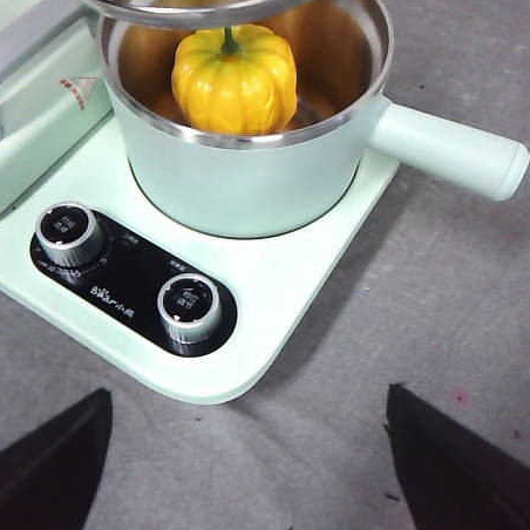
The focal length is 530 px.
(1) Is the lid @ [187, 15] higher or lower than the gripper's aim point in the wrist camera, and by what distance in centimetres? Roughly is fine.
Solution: 10 cm up
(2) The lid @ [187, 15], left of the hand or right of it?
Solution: left
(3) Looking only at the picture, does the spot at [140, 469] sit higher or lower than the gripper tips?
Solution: lower
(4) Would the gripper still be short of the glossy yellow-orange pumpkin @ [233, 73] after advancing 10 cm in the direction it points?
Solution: yes
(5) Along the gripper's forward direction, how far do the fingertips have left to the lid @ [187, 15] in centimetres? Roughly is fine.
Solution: 16 cm
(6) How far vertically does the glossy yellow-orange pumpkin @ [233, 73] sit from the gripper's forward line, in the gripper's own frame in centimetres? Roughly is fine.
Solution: 7 cm up
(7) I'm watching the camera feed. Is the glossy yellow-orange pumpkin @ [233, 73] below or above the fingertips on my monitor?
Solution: above
